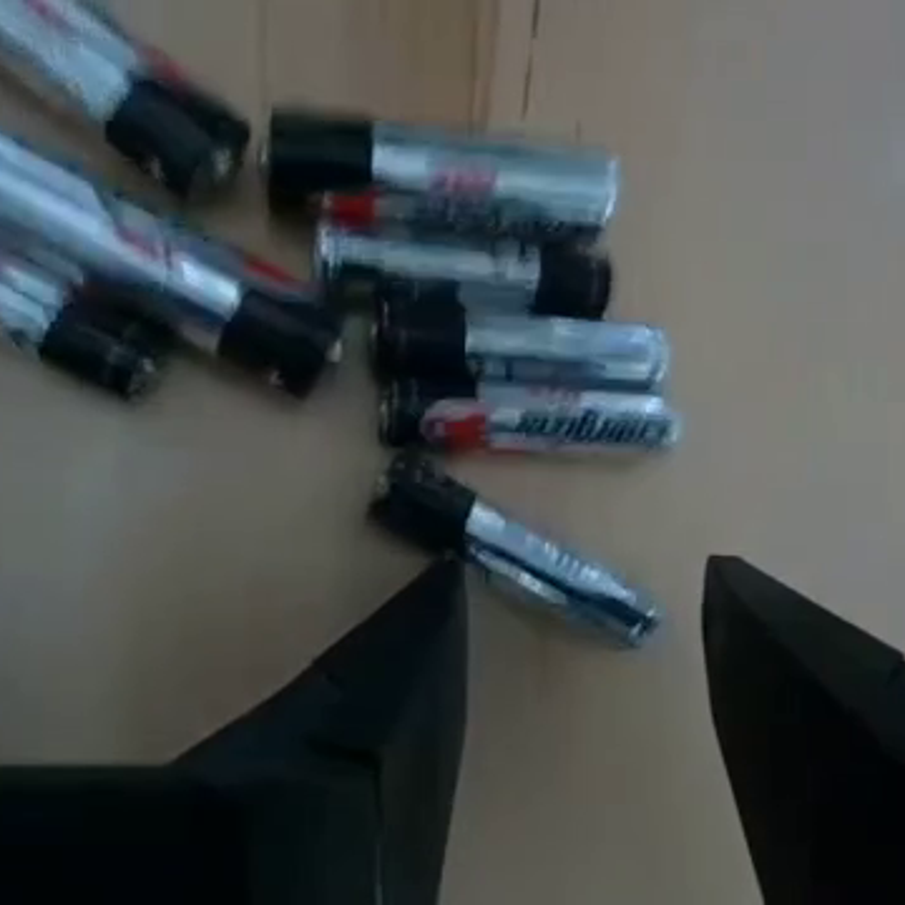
sideways and up-down end effector shift to the dark battery at pixel 493,275: Left by 10 mm, up by 39 mm
sideways and up-down end effector shift to the silvery battery at pixel 242,312: Left by 42 mm, up by 36 mm
the dark battery at pixel 493,275 forward offset from the jaw tips along the gripper's axis: 21 mm
end effector approach distance the silvery battery at pixel 242,312: 9 mm
